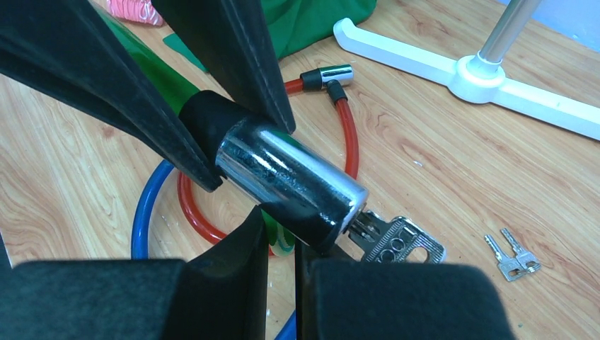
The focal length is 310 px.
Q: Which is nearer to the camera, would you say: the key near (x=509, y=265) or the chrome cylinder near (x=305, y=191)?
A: the chrome cylinder
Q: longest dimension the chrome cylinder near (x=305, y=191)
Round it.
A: 4 cm
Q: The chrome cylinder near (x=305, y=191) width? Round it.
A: 2 cm
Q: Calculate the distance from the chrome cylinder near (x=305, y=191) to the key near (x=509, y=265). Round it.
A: 27 cm
